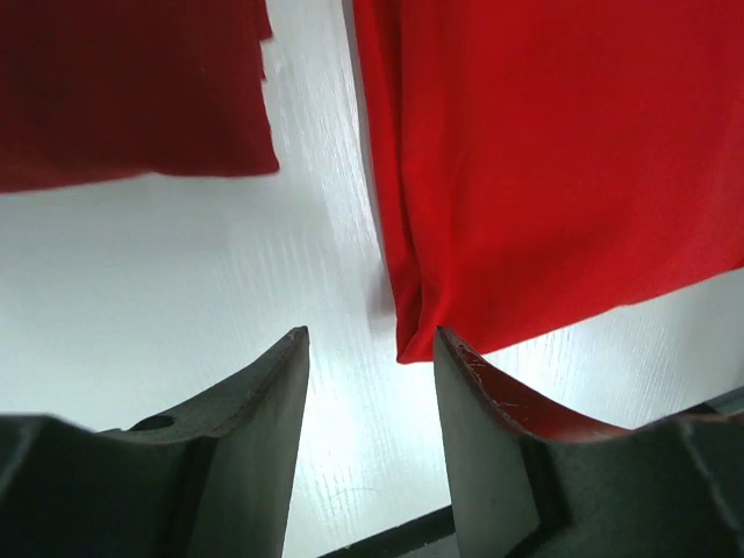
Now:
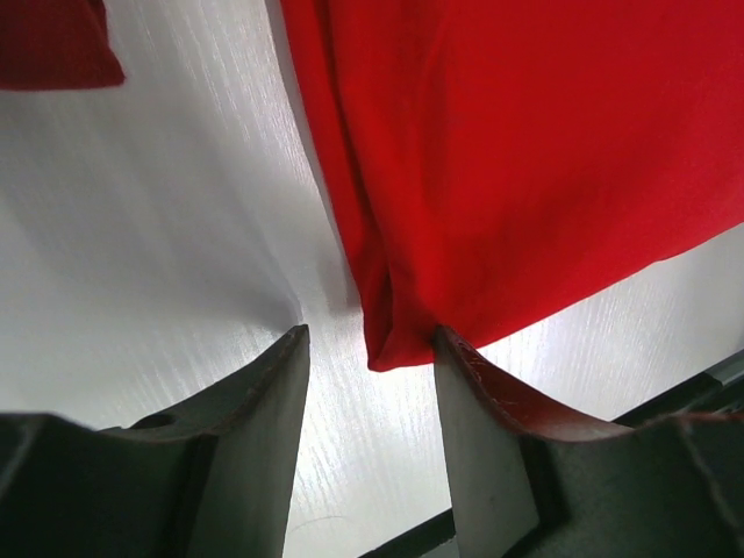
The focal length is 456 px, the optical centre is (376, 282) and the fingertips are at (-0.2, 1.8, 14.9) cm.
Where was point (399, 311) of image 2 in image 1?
[424, 318]
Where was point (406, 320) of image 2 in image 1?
[429, 325]
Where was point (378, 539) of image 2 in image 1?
[402, 517]
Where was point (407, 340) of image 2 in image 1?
[427, 340]
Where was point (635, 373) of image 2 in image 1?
[633, 395]
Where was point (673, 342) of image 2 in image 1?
[668, 372]
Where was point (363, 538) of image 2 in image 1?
[390, 513]
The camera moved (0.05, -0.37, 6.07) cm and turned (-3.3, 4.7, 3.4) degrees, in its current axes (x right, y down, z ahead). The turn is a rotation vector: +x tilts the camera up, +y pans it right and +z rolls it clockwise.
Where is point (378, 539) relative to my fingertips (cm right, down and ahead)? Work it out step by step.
Match in image 1: (402, 517)
Lens distortion: small
Without the rotation = (402, 517) rotated by (3.3, -4.7, -3.4) degrees = (377, 483)
Disparity in y = 483 − 539 = -56 px
Pixels from centre = 483 − 282 = 201 px
Depth = (focal length × move down − pixels from centre × move ahead) ÷ disparity = (456 × (-0.37) − 201 × 6.07) ÷ (-56) = (-168.72 − 1220.07) ÷ (-56) = -1388.79 ÷ (-56) = 24.8 cm
Right of the camera = (x − centre x) × depth ÷ focal length = (378 − 376) × 24.8 ÷ 456 = 0.1 cm
Down from the camera = (y − centre y) × depth ÷ focal length = (539 − 282) × 24.8 ÷ 456 = 14.0 cm
Offset = (right, down, depth) − fingertips = (0.1, 14.0, 24.8) − (-0.2, 1.8, 14.9) = (0.3, 12.2, 9.9) cm
If I closed now, would that point be between the fingertips? no
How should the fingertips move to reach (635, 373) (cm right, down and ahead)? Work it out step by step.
Match in image 1: (633, 395)
Lens distortion: small
Without the rotation = (633, 395) rotated by (3.3, -4.7, -3.4) degrees = (588, 350)
Disparity in x = 588 − 635 = -47 px
Pixels from centre = 588 − 376 = 212 px
Depth = (focal length × move right − pixels from centre × move ahead) ÷ disparity = (456 × 0.05 − 212 × 6.07) ÷ (-47) = (22.8 − 1286.84) ÷ (-47) = -1264.04 ÷ (-47) = 26.9 cm
Right of the camera ≈ 15.4 cm
Down from the camera ≈ 5.5 cm
Offset = (right, down, depth) − fingertips = (15.4, 5.5, 26.9) − (-0.2, 1.8, 14.9) = (15.6, 3.7, 12.0) cm
If I closed now, would that point be between the fingertips? no
